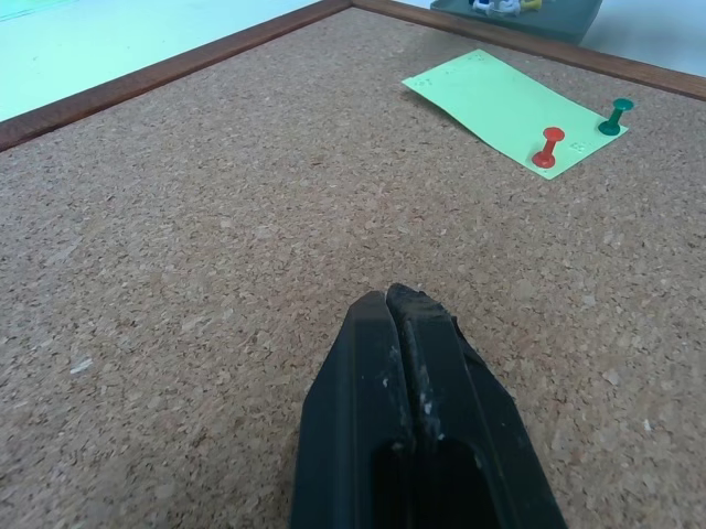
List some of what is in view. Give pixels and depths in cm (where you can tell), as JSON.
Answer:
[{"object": "red pushpin", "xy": [548, 148], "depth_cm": 14.6}, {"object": "green pushpin", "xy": [610, 127], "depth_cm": 16.2}, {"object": "dark tray", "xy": [553, 14]}]

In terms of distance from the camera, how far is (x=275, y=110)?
17.8cm

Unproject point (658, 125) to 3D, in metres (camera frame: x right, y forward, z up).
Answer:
(0.121, 0.169, 0.056)

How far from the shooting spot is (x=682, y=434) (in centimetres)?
8.9

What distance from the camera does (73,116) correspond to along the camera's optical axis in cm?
17.4

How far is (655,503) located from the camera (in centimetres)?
8.0

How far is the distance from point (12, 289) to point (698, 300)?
0.600ft

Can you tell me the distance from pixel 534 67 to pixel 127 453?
0.730 feet

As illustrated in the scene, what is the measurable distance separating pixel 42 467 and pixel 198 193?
8.6 cm

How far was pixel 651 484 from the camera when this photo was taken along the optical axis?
8.2 cm

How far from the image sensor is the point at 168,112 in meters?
0.178

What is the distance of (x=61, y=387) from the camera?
9.7 cm

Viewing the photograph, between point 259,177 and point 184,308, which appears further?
point 259,177

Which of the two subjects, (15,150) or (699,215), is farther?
(15,150)

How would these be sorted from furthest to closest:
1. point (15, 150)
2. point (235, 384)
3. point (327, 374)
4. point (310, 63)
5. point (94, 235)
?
point (310, 63) > point (15, 150) > point (94, 235) > point (235, 384) > point (327, 374)

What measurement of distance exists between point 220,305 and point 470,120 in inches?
4.74

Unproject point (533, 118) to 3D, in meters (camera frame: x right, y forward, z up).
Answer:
(0.073, 0.172, 0.059)

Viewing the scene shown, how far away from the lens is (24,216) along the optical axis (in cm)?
13.5
